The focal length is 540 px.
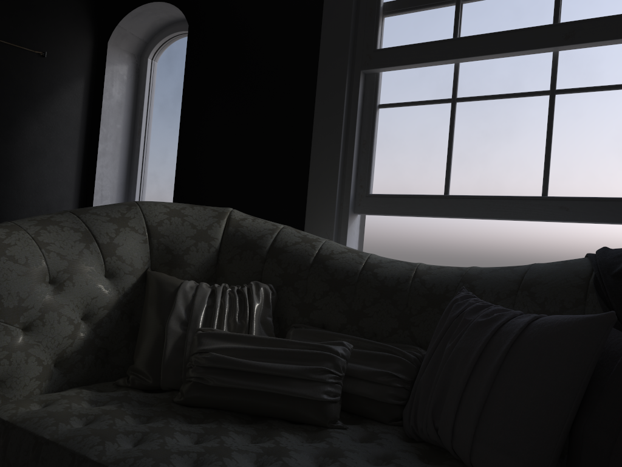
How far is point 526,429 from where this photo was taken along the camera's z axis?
127 centimetres

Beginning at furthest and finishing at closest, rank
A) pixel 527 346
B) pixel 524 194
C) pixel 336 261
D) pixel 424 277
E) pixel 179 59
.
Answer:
pixel 179 59 > pixel 524 194 > pixel 336 261 > pixel 424 277 > pixel 527 346

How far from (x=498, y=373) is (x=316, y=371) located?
0.53 metres

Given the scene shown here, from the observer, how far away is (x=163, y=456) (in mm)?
1294

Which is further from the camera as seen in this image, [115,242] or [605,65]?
[605,65]

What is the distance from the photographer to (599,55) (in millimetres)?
2218

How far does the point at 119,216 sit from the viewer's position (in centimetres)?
215

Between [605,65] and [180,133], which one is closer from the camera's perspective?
[605,65]

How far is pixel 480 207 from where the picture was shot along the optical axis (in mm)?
2411

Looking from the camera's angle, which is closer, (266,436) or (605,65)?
(266,436)

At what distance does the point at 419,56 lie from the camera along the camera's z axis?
255cm

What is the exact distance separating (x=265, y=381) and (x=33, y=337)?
800 mm

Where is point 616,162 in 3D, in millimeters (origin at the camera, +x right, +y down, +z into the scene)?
(1228, -327, 2162)

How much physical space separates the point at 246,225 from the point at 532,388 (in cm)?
138

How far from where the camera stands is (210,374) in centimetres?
165

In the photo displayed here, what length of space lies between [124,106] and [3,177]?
1.06 m

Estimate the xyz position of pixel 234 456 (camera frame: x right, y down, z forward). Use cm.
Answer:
(-19, 52, 131)

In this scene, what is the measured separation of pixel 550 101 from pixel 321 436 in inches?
67.3

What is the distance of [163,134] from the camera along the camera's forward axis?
13.5 feet

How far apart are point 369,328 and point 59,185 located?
285 centimetres

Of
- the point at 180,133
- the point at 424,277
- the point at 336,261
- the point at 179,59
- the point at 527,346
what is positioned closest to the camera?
the point at 527,346

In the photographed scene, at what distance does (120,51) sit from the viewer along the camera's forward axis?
161 inches

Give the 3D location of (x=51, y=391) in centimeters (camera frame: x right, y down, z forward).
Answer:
(-88, 50, 182)
